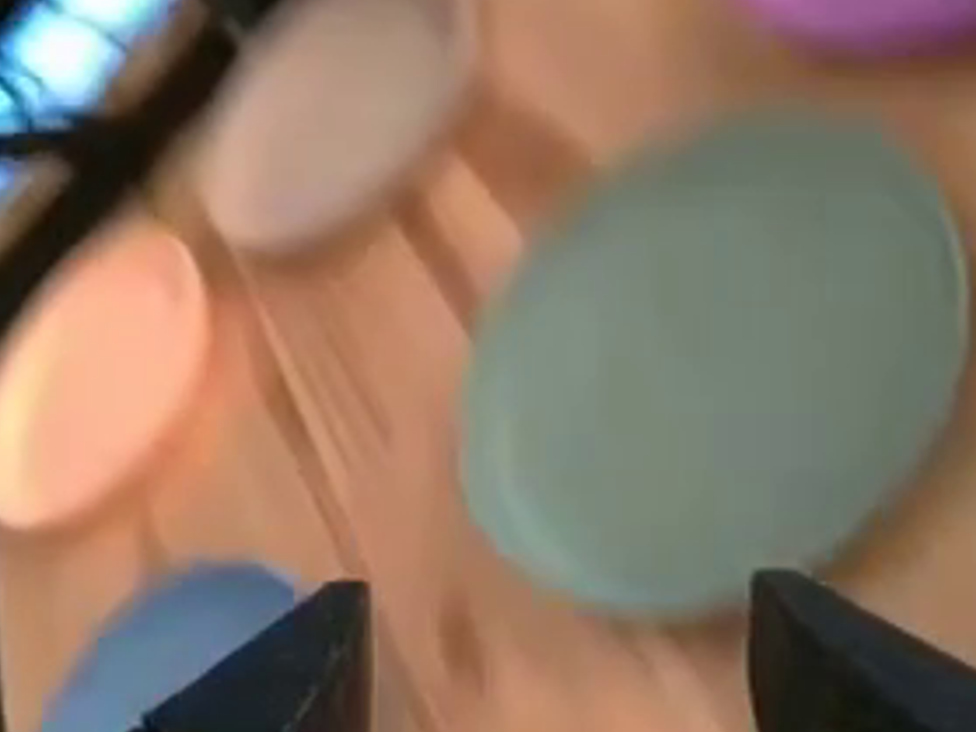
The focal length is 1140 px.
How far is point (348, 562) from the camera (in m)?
0.47
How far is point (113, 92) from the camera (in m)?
0.81
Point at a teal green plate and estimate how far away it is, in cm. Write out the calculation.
Position in the image: (718, 355)
Opposite edges: (521, 565), (916, 169)
Apparent size = sqrt((916 - 521)^2 + (565 - 169)^2) = 559 px
Actual size ≈ 18.4 cm
Depth = focal length * actual size / apparent size = 1140 * 18.4 / 559 = 37.5 cm
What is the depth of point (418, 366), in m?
0.49
